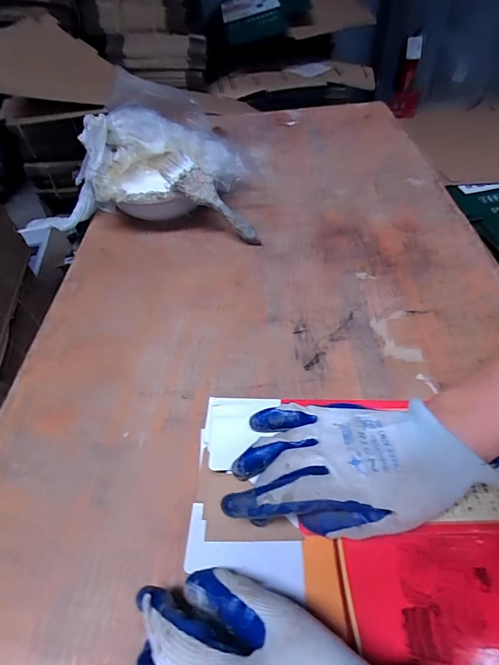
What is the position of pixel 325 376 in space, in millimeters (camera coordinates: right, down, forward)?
(80, 47, 381)

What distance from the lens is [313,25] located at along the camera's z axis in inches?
64.74

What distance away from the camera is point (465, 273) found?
0.457 m

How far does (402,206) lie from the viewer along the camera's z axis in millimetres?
575

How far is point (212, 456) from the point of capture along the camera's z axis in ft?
1.015

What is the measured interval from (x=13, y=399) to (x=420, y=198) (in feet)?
2.085

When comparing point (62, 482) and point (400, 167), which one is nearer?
point (62, 482)

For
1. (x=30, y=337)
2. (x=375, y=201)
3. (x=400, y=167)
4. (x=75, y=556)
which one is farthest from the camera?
(x=30, y=337)

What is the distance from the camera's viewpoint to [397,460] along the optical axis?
0.245 meters

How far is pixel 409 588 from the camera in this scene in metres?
0.237

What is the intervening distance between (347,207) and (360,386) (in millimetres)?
338

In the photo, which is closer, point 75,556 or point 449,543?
point 449,543

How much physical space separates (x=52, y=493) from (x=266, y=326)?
0.885 ft

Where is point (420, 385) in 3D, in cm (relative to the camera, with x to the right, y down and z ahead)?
(17.2, 5.3, 36.4)

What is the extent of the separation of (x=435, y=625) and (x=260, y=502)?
5.18 inches

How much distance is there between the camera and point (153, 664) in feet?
0.628

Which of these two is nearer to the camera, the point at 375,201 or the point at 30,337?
the point at 375,201

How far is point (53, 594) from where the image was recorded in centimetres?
27.5

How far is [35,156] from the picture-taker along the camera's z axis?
174.5 centimetres

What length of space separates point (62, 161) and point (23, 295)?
937 millimetres

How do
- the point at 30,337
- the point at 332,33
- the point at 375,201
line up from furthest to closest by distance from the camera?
the point at 332,33
the point at 30,337
the point at 375,201

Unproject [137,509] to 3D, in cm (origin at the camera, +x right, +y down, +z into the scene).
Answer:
(-9.6, 15.2, 31.0)

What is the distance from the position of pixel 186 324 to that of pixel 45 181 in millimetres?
1843
